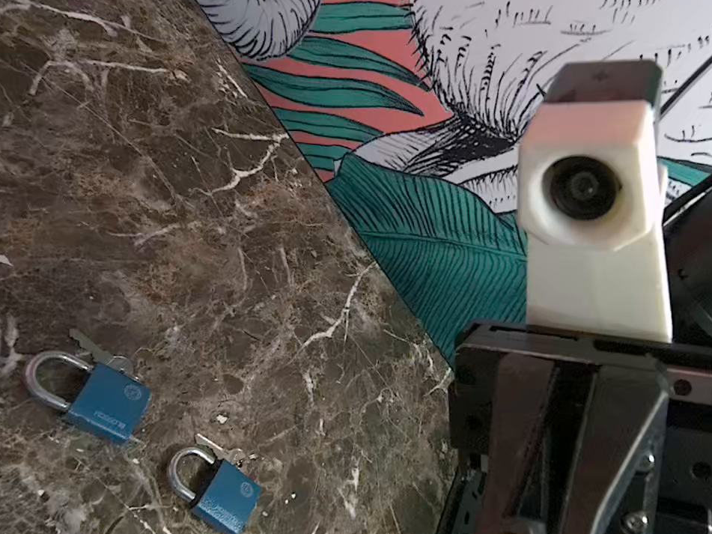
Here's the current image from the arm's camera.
- estimated depth of point 406,146: 684 mm.
- farther from camera (point 94,429 vs point 660,360): Point 94,429.
- camera-to-point 66,277 distance: 379 mm.
